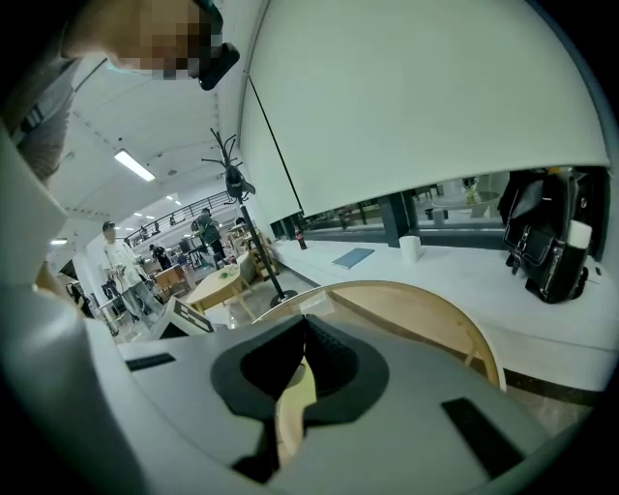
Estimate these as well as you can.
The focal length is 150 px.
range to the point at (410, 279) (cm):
46.1
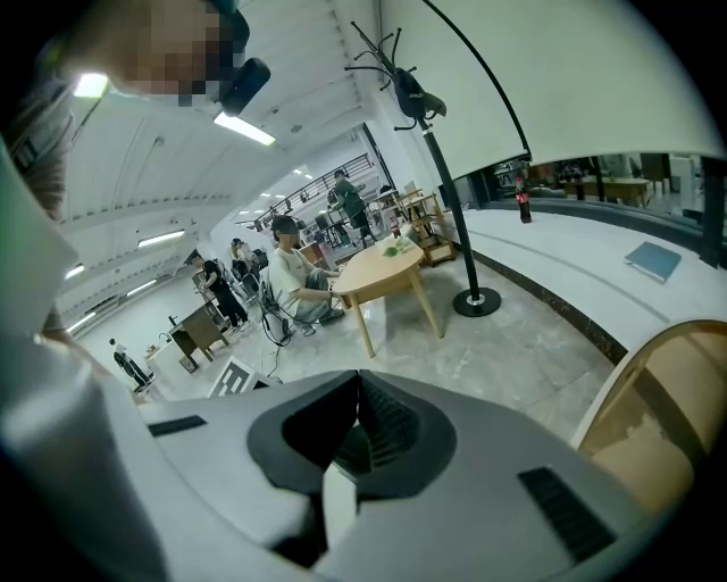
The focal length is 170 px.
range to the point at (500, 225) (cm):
88.6
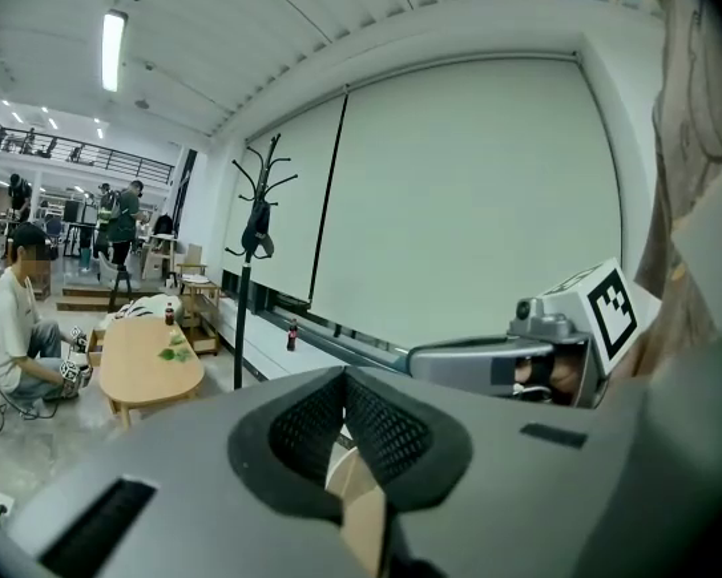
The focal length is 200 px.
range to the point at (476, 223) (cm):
88.9
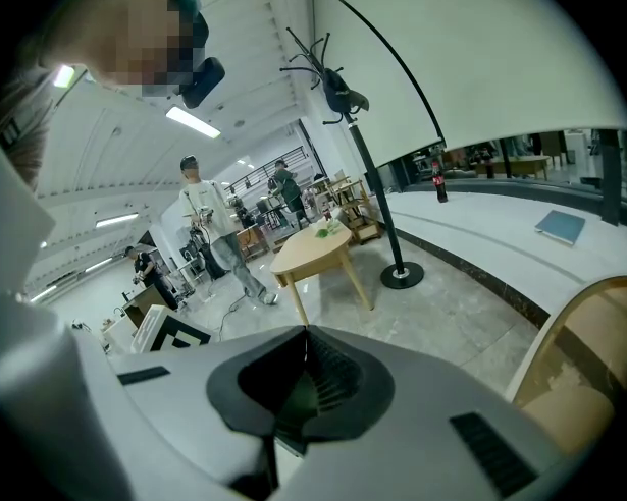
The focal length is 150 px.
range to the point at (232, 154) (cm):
345.1
